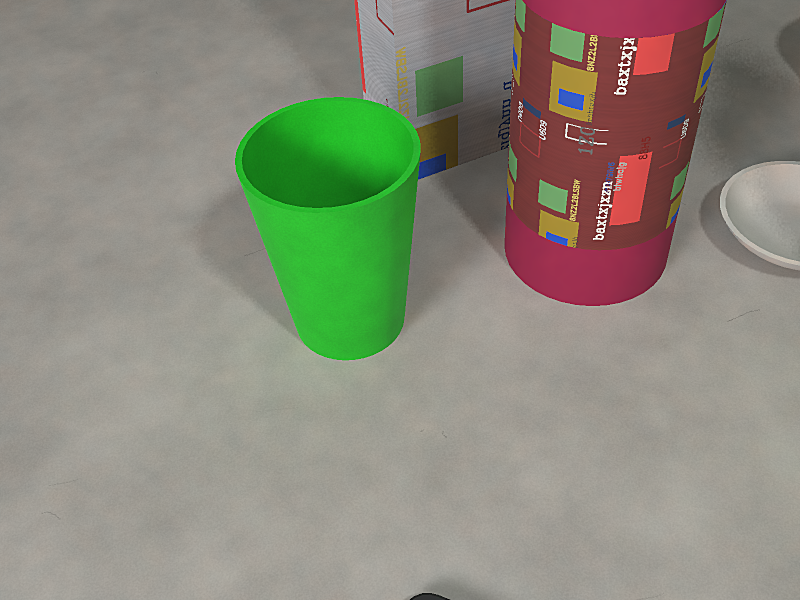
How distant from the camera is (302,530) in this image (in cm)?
39.1

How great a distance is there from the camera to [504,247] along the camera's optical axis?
1.651 feet

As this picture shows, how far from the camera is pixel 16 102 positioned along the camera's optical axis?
625mm

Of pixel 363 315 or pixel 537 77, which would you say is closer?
pixel 537 77

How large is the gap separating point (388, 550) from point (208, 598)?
0.076 m

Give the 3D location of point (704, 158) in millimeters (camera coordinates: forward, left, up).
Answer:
(547, -183, 85)

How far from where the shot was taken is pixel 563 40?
0.369 metres

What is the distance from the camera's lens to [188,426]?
431 millimetres

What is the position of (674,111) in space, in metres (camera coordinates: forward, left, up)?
(0.389, -0.117, 0.080)

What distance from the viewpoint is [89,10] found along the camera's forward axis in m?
0.706

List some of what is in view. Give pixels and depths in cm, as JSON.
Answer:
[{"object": "cup", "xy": [339, 246], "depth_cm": 38.4}]

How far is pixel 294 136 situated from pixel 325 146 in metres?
0.017

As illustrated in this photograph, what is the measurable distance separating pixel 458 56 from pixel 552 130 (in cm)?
11.7

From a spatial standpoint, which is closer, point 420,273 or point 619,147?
point 619,147

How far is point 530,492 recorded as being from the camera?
0.398m

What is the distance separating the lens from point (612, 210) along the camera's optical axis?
42.2 centimetres

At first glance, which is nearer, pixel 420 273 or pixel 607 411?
pixel 607 411
